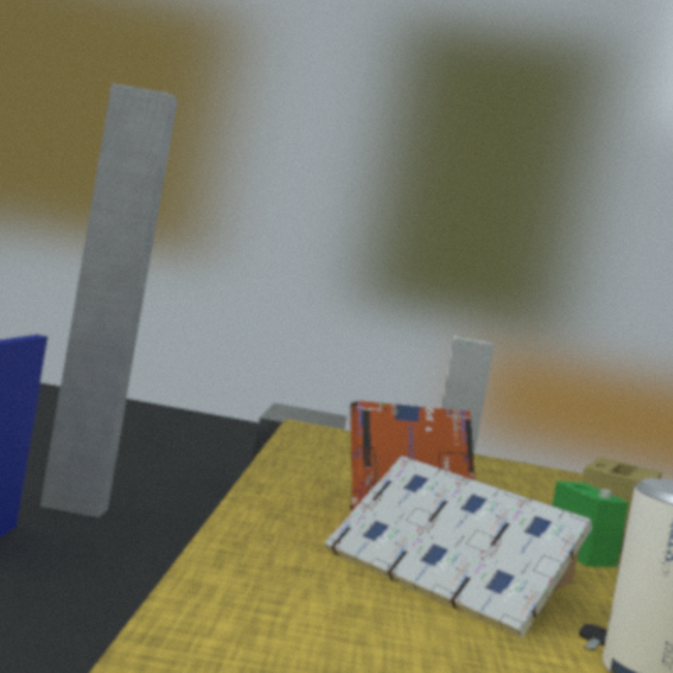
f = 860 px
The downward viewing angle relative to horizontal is 4 degrees.
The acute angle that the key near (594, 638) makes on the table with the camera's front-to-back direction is 31 degrees.
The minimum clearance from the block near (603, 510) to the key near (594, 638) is 154 millimeters.
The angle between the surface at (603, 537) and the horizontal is 90 degrees.
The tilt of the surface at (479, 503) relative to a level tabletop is 38 degrees.
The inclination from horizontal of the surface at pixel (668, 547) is 90 degrees.
